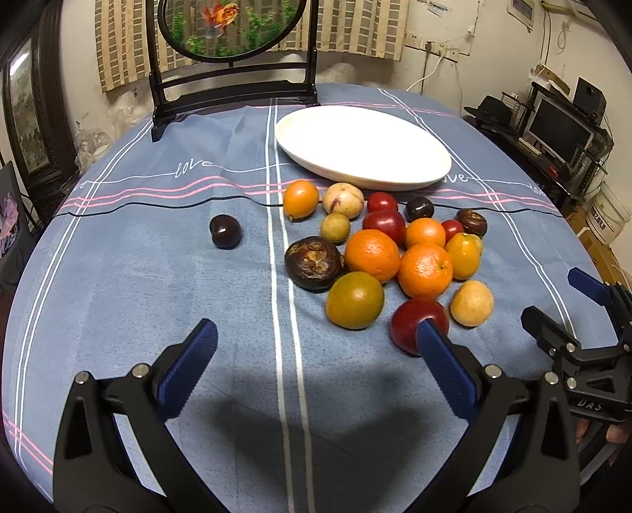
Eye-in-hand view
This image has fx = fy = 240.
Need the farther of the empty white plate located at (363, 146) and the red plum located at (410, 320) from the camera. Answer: The empty white plate.
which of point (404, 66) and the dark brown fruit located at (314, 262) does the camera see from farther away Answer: Point (404, 66).
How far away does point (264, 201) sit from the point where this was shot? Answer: 25.5 cm.
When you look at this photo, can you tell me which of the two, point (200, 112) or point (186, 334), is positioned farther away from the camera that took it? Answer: Point (200, 112).
